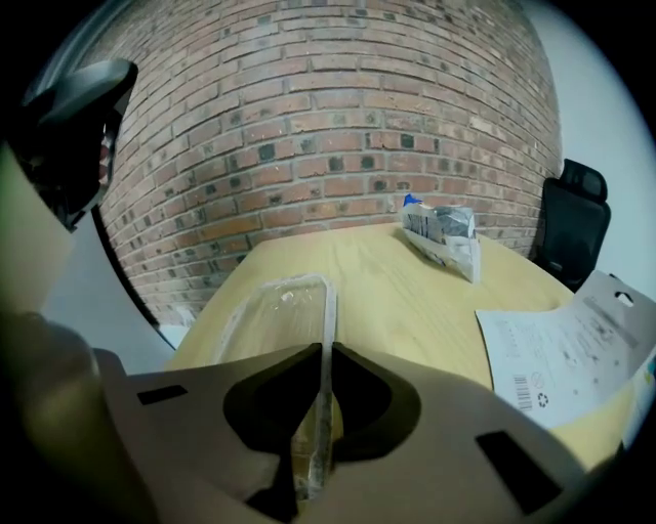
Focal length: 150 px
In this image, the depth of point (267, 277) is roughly 10.3in.
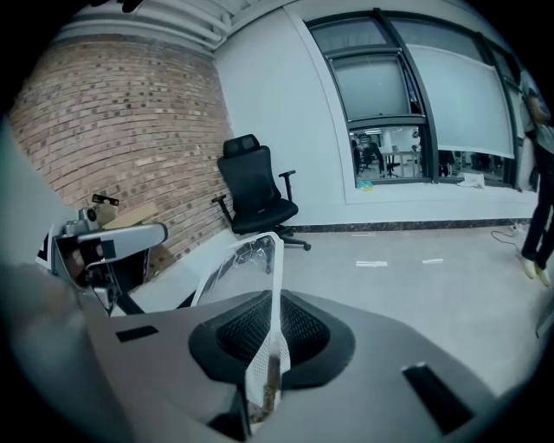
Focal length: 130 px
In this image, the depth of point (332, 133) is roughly 36.7in.
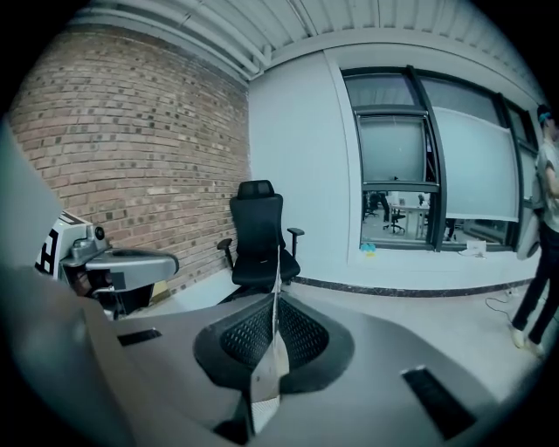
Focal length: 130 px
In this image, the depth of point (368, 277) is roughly 42.7in.
